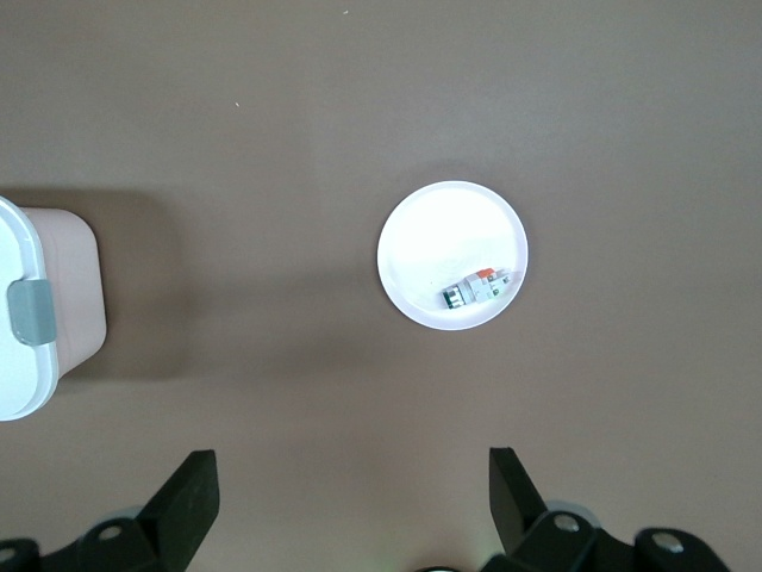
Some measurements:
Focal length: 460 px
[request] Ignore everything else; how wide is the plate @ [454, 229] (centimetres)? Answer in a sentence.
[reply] The estimated width of the plate @ [454, 229] is 18.7 centimetres.
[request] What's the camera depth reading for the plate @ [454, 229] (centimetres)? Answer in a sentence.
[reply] The camera sees the plate @ [454, 229] at a depth of 57.7 centimetres.
